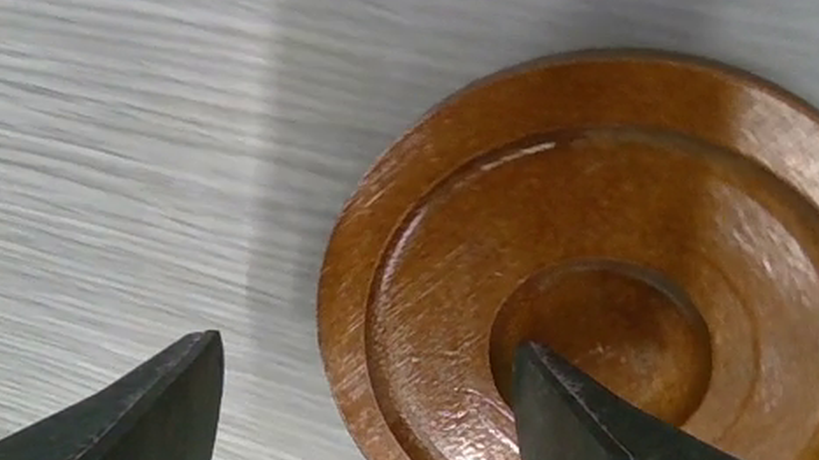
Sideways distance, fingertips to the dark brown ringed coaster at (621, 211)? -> 4.5 cm to the right.
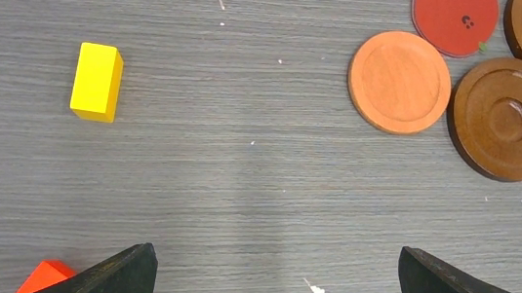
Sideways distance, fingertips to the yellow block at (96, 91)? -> 12.9 cm to the left.
